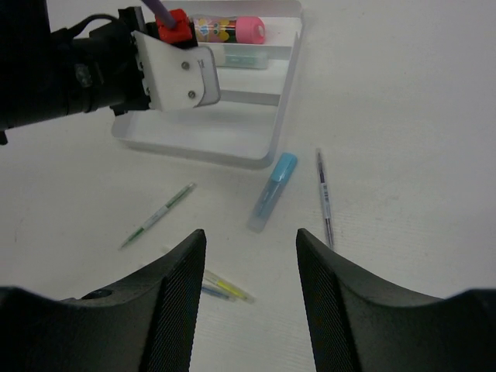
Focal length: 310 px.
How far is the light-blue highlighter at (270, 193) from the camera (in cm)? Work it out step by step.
Physical size ≈ 11.8 cm
Edges: (253, 230), (291, 153)
Size in the image = √((291 − 253)² + (230 − 153)²) = 86 px
Distance = focal length × physical size / size in the image = 310 × 11.8 / 86 = 42.5 cm
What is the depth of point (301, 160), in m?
0.432
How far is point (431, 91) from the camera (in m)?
0.413
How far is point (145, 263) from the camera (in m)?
0.451
